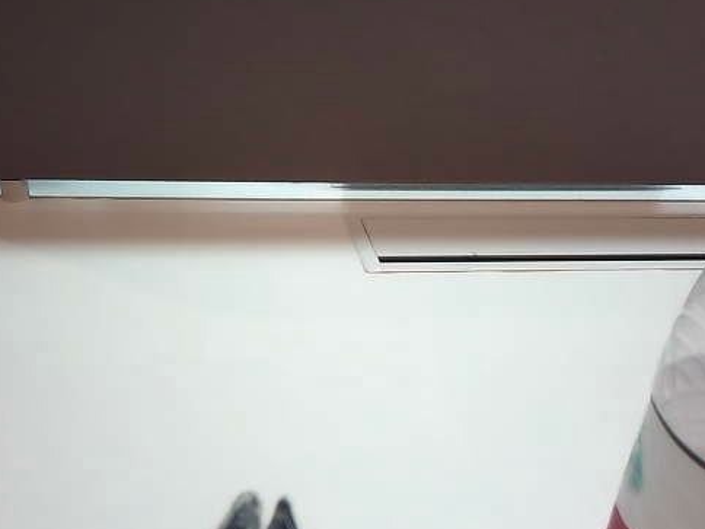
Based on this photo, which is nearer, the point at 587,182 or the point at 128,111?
the point at 128,111

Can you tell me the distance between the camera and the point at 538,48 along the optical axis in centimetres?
60.3

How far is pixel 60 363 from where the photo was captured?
39.7cm

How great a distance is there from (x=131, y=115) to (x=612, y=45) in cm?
43.9

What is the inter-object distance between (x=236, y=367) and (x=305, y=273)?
5.27 inches

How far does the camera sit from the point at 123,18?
0.545 m

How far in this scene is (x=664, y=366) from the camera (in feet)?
0.618

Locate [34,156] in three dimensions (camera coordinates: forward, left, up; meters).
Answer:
(0.598, 0.292, 0.099)

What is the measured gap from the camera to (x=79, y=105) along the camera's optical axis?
57.9cm

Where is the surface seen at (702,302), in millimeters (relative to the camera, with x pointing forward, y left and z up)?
(177, -91, -10)

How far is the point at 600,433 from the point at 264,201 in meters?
0.389

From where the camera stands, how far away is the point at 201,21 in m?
0.554

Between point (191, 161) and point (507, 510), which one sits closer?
point (507, 510)

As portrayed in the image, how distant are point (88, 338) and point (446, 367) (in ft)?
0.757

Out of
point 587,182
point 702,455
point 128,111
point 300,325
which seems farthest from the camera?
point 587,182

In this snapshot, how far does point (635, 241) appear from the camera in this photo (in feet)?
2.046

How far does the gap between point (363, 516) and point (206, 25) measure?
1.389 feet

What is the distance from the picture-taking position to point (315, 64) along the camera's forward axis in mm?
585

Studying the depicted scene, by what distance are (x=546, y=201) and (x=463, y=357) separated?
1.060ft

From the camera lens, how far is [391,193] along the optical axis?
68.0 cm

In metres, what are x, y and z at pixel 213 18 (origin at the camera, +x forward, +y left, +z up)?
(0.554, 0.117, 0.207)

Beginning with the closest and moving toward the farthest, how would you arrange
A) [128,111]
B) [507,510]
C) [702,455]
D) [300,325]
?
[702,455] → [507,510] → [300,325] → [128,111]
